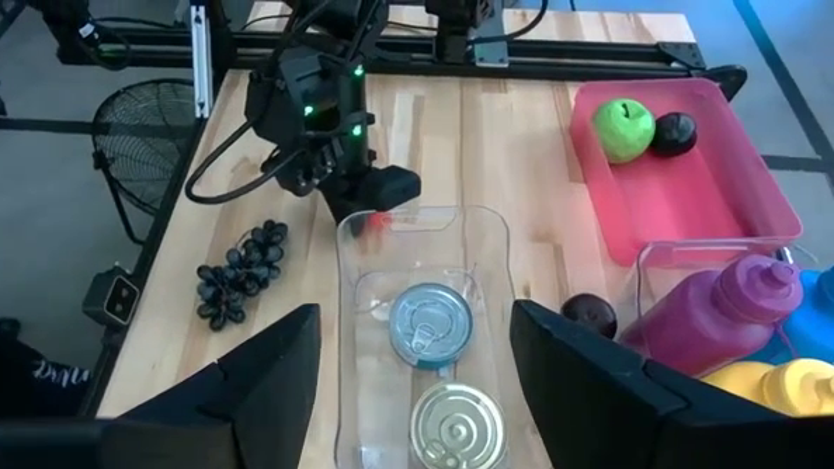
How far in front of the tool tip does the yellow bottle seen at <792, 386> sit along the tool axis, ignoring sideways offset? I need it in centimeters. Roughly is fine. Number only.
14
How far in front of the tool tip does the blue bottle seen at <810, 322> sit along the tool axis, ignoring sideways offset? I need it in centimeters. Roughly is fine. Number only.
22
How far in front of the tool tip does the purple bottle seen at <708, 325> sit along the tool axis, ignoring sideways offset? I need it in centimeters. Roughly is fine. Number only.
22
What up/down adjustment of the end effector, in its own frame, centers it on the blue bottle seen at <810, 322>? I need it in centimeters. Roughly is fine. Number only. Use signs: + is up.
-12
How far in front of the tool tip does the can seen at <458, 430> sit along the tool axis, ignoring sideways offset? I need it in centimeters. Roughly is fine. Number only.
24
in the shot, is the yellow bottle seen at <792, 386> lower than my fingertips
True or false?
True
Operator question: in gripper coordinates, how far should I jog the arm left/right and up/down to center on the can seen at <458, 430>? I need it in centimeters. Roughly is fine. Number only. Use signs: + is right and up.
[6, -24]
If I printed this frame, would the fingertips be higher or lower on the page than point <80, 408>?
Higher
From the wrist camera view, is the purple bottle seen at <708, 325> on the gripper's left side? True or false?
False
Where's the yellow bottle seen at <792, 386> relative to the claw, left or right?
right
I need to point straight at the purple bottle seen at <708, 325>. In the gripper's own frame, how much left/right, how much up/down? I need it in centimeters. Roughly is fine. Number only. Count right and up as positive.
[24, -12]
